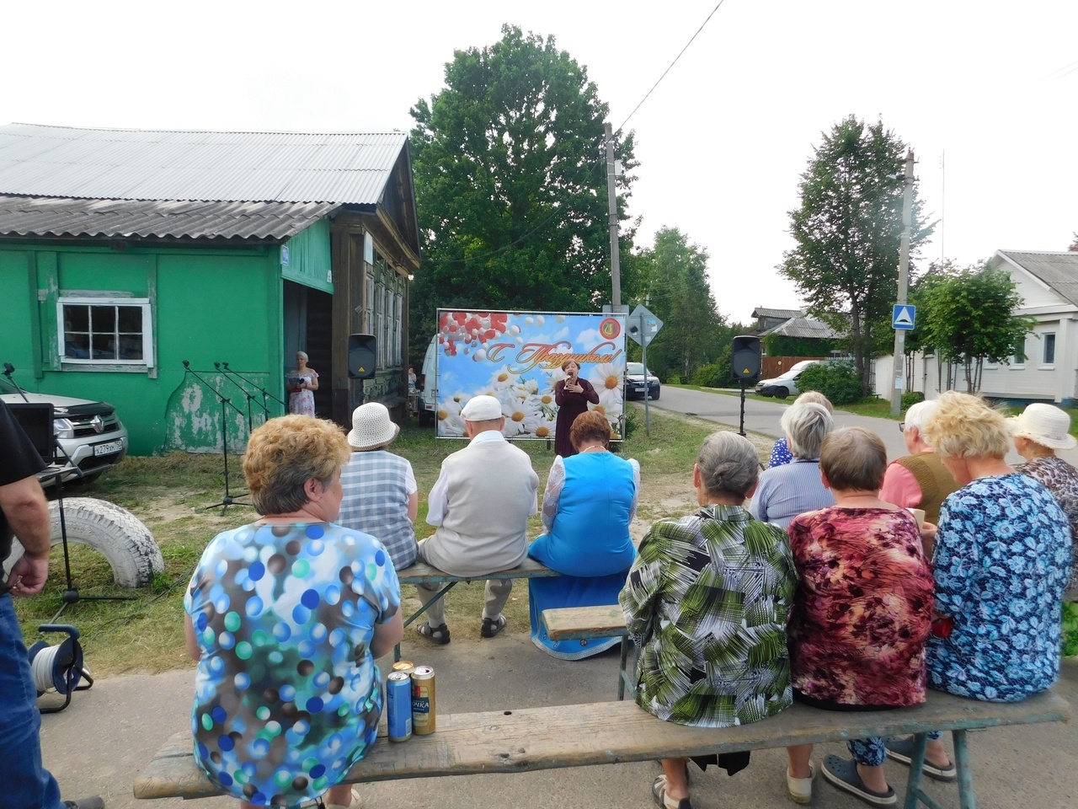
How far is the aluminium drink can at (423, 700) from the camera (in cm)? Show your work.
Opposite edges: (422, 665), (424, 735)
True span ~ 22.4 cm
Apparent span = sqrt((424 - 422)**2 + (735 - 665)**2) = 70 px
Focal length ~ 720 px
Depth = focal length * true span / apparent span = 720 * 22.4 / 70 = 230.4 cm
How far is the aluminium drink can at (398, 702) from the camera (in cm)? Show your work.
Opposite edges: (398, 670), (400, 742)
True span ~ 22.5 cm
Apparent span = sqrt((400 - 398)**2 + (742 - 670)**2) = 72 px
Depth = focal length * true span / apparent span = 720 * 22.5 / 72 = 225.0 cm
